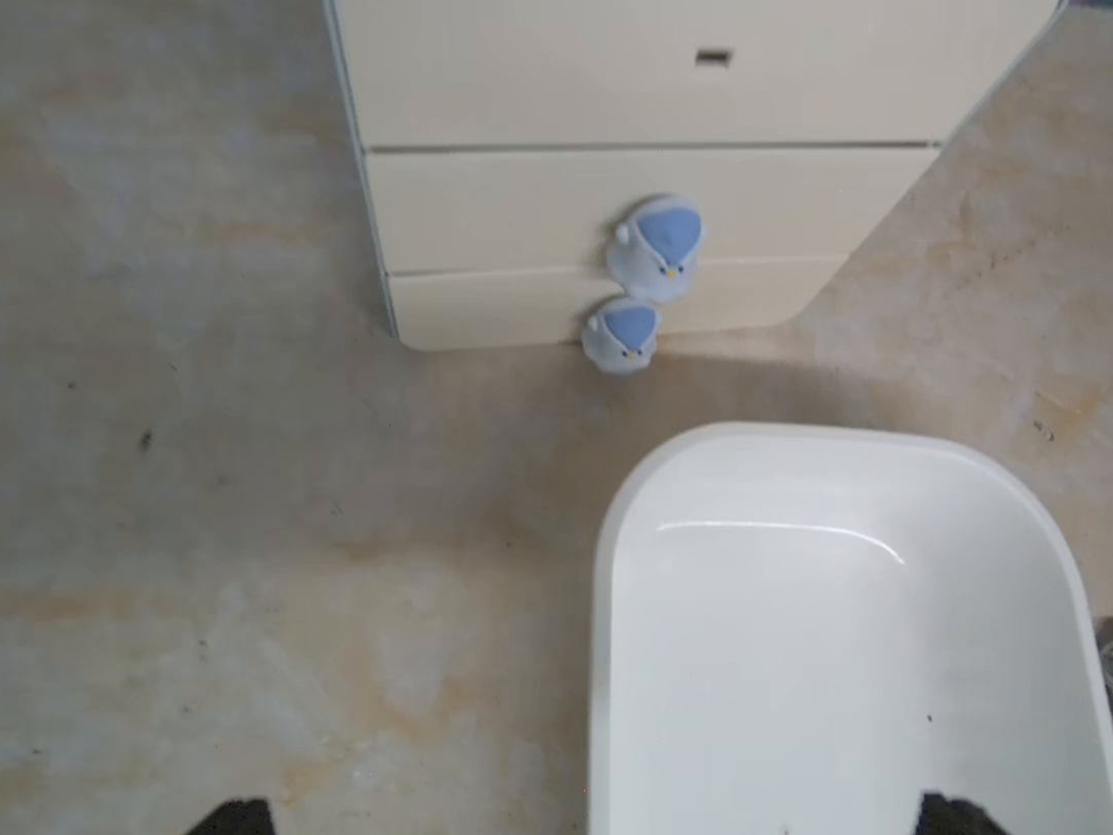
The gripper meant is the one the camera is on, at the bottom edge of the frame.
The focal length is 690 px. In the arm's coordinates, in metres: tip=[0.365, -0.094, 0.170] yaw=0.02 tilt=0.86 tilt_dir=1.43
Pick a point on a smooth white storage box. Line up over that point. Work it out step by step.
Smooth white storage box: at (724, 19)
Where the gripper would land: (535, 771)
Offset right in the image ≈ 0.025 m
Offset up in the image ≈ 0.152 m
Image right, in the arm's axes = (cos(yaw), sin(yaw)) = (cos(0.02), sin(0.02)) = (1.000, 0.020)
Image up, in the arm's axes = (-sin(yaw), cos(yaw)) = (-0.020, 1.000)
Move = offset right · image right + offset up · image up = 0.025 · (1.000, 0.020) + 0.152 · (-0.020, 1.000) = (0.022, 0.152) m
Goal = tip + move = (0.365, -0.094) + (0.022, 0.152) = (0.387, 0.058) m
Length of the move = √(0.022² + 0.152²) = 0.154 m
Lined up to begin with (within 0.02 m)? 0.154 ≥ 0.02, so no
